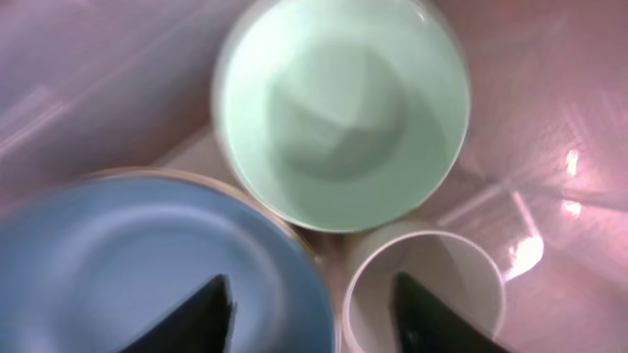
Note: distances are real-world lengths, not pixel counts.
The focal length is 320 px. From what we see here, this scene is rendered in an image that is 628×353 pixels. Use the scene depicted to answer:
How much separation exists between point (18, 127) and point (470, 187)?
31.8cm

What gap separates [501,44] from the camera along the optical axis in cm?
21.4

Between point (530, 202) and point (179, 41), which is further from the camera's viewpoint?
point (530, 202)

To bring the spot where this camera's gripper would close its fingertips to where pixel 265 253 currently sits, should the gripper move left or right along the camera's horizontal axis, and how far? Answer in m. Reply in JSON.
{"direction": "left", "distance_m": 0.030}

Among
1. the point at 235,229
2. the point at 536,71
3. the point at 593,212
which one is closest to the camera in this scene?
the point at 235,229

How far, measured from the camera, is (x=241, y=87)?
0.167 metres

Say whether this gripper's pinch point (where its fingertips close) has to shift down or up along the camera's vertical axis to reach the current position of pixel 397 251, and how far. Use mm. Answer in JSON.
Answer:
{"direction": "down", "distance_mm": 22}

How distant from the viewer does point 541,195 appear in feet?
0.773

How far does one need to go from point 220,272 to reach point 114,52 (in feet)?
0.526

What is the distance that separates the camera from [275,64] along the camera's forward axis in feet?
0.611

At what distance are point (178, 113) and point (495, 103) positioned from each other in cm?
21.9

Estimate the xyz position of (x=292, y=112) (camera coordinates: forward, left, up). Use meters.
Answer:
(0.202, 0.014, 0.041)

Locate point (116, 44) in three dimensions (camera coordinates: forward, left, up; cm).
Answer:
(20.5, 13.0, 8.6)

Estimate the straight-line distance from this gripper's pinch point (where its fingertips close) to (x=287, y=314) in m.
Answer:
0.129

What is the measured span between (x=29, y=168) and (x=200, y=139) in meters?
0.122

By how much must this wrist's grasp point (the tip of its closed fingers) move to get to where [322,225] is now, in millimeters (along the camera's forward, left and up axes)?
(71, -5, 9)

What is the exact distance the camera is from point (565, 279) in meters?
0.250

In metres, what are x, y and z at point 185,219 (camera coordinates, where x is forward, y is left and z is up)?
(0.194, 0.079, -0.026)

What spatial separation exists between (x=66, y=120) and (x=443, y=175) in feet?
0.792

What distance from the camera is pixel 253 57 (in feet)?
0.527

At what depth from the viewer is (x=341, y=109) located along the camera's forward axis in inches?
7.96

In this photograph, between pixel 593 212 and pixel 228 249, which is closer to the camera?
pixel 228 249

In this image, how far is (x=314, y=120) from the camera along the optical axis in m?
0.203

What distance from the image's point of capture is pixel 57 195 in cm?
14.7

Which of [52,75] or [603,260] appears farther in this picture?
[603,260]

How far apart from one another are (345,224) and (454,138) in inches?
2.74

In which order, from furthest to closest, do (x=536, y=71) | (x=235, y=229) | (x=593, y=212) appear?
(x=593, y=212) > (x=536, y=71) > (x=235, y=229)
